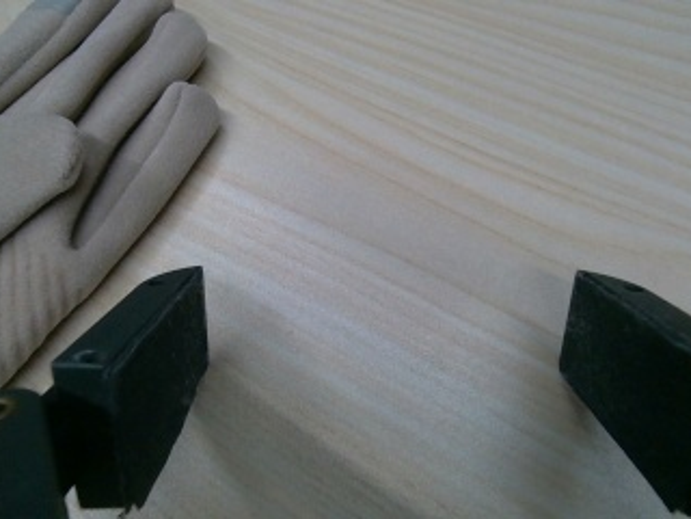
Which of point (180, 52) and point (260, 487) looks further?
point (180, 52)

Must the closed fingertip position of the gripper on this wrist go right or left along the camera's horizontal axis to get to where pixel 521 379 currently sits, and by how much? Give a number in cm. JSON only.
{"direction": "right", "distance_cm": 3.2}

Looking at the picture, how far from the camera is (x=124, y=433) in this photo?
0.203 ft

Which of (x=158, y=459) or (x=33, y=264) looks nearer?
(x=158, y=459)

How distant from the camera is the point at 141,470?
0.219ft

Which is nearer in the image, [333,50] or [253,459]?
[253,459]

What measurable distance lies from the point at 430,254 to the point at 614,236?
49 mm

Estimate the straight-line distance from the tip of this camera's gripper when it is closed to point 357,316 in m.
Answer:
0.007

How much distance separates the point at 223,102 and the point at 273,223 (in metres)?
0.048

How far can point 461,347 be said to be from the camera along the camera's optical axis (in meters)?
0.108

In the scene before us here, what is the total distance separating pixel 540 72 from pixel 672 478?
127mm

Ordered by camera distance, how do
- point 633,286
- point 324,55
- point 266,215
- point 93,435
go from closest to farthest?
point 93,435 → point 633,286 → point 266,215 → point 324,55

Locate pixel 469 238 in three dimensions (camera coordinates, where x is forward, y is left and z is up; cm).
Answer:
(12.2, -3.2, 0.5)

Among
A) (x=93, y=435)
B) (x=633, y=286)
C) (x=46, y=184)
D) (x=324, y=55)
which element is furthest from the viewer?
(x=324, y=55)

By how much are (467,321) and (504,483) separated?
35 mm

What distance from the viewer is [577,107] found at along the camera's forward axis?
14.5cm

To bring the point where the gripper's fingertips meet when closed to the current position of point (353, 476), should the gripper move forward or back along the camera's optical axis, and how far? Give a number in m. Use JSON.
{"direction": "back", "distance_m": 0.017}

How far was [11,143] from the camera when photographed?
10.7 cm

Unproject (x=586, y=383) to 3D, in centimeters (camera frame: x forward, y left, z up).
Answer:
(8.5, -4.3, -2.2)

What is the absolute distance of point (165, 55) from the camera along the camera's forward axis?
139mm

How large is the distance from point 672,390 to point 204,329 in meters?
0.079

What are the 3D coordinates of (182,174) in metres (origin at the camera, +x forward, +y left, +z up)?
(0.128, 0.045, 0.023)

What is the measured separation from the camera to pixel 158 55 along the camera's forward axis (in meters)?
0.139

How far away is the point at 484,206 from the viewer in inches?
5.01

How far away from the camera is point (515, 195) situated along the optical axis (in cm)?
12.9

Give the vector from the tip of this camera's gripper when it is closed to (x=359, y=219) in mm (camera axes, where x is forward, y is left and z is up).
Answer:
(12, 3, 19)

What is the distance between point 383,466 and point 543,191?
0.084m
